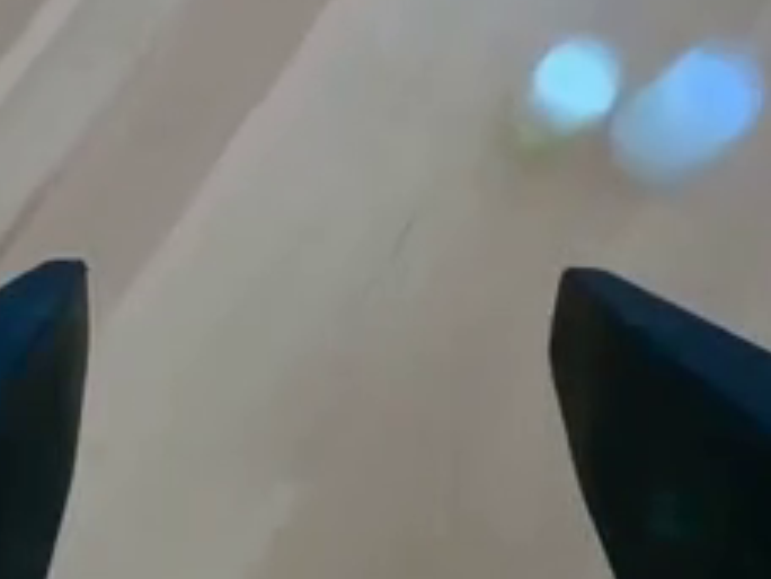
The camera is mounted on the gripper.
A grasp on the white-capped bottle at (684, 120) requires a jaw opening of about 3.3 cm.
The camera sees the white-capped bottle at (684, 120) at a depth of 35.8 cm.
